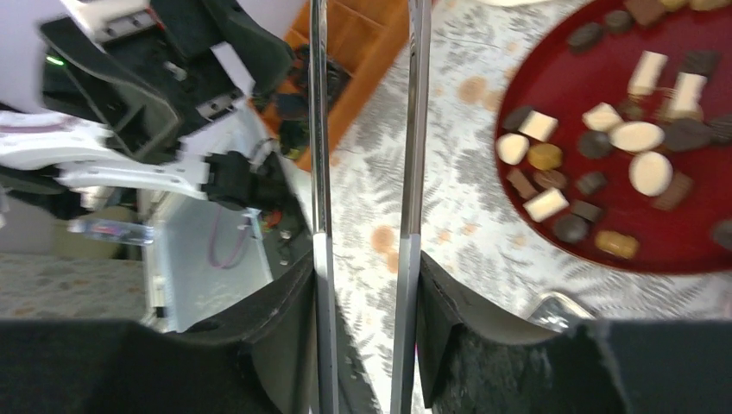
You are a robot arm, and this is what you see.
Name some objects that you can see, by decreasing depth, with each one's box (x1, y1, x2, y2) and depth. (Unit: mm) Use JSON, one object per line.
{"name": "dark chocolate piece", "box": [502, 105, 534, 133], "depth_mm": 429}
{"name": "white chocolate piece", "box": [495, 134, 529, 166], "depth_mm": 424}
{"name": "red round tray", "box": [495, 0, 732, 274], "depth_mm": 418}
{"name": "white chocolate piece", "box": [519, 111, 558, 142], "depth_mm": 408}
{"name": "dark chocolate piece", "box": [567, 22, 603, 54], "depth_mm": 402}
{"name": "white chocolate piece", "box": [523, 188, 569, 223], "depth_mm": 386}
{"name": "dark chocolate piece", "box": [604, 10, 634, 34], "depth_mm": 386}
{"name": "white chocolate piece", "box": [583, 103, 623, 132], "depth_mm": 373}
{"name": "dark chocolate piece", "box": [577, 130, 614, 160], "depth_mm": 371}
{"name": "dark chocolate piece", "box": [552, 214, 590, 244], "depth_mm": 367}
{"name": "dark chocolate piece", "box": [576, 172, 608, 196], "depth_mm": 360}
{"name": "dark chocolate piece", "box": [571, 201, 603, 223], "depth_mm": 359}
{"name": "white chocolate piece", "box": [628, 51, 668, 97], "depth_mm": 354}
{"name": "white chocolate piece", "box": [609, 122, 665, 153], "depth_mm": 350}
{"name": "white chocolate piece", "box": [629, 152, 673, 197], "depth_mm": 338}
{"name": "white chocolate piece", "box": [667, 72, 707, 120], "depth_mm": 331}
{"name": "dark chocolate piece", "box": [664, 118, 713, 153], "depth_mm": 328}

